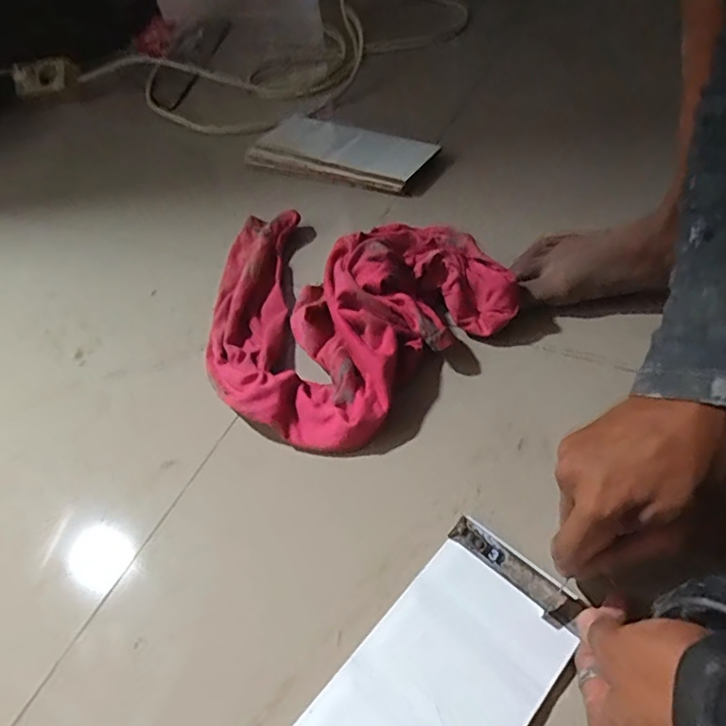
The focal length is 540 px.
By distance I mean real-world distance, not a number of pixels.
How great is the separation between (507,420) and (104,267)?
0.793m

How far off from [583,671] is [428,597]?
0.319 feet

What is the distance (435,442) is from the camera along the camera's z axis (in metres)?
0.444

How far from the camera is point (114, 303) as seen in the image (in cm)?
100.0

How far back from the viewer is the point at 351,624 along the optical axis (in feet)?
1.163

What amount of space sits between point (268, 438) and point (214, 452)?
47 mm

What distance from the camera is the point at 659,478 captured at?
0.289m

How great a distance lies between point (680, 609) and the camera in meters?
0.268

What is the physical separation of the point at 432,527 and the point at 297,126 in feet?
2.048

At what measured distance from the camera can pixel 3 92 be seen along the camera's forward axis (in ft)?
2.660

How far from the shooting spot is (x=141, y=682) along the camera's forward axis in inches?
13.53

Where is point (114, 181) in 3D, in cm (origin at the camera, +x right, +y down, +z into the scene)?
(-49.6, -36.2, 108.2)

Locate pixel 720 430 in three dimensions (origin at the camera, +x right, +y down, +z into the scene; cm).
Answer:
(19.4, 3.7, 29.4)

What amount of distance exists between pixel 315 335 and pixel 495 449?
18.6cm

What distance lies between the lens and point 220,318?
536mm

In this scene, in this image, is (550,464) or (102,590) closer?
(102,590)

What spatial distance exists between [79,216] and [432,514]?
0.788m

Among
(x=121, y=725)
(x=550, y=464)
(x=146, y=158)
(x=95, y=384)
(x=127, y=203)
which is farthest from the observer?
(x=146, y=158)

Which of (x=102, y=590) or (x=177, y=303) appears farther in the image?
(x=177, y=303)

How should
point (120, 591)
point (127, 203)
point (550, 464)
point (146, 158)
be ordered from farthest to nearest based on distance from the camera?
point (146, 158) → point (127, 203) → point (550, 464) → point (120, 591)

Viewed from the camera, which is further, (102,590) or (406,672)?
(102,590)

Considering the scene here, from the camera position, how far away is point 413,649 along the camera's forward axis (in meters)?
0.338

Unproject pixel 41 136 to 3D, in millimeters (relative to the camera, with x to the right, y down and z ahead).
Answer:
(-535, -376, 899)
